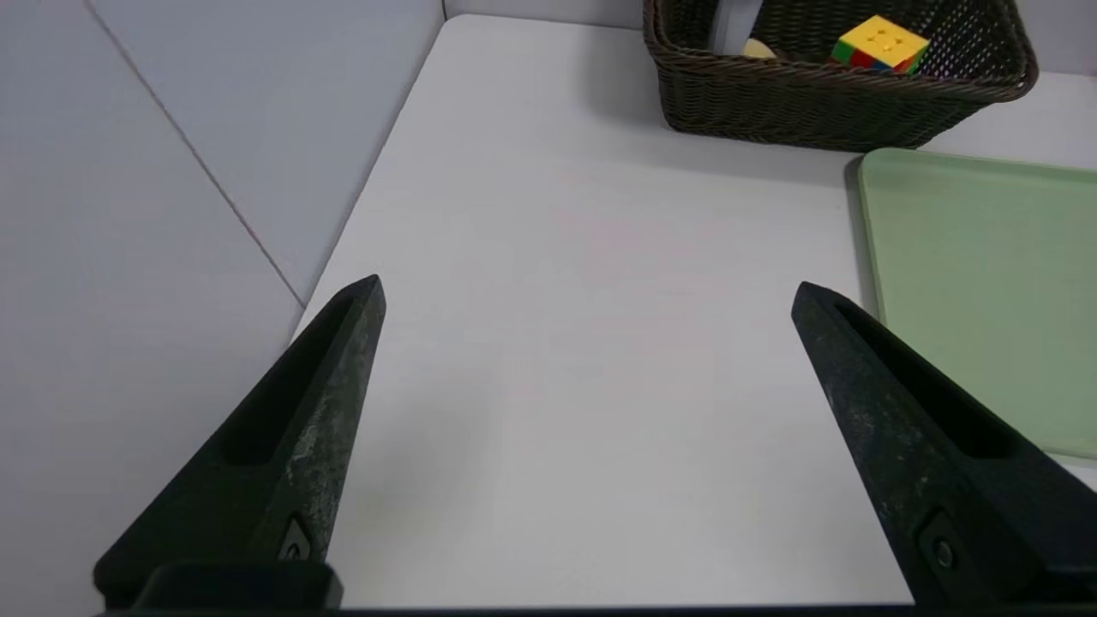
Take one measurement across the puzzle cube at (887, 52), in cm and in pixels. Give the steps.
True span ≈ 6.7 cm
Opposite edges: (846, 32), (916, 67)
Span in the image = √((916 − 846)² + (67 − 32)²) = 78 px
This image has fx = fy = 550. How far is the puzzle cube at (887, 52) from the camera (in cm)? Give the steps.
Distance = focal length × true span ÷ span in the image = 550 × 6.7 ÷ 78 = 47.2 cm
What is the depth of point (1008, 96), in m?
0.399
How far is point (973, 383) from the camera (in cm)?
37.8
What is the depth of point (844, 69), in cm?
40.6
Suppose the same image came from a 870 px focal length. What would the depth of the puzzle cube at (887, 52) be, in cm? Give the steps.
Distance = focal length × true span ÷ span in the image = 870 × 6.7 ÷ 78 = 74.7 cm
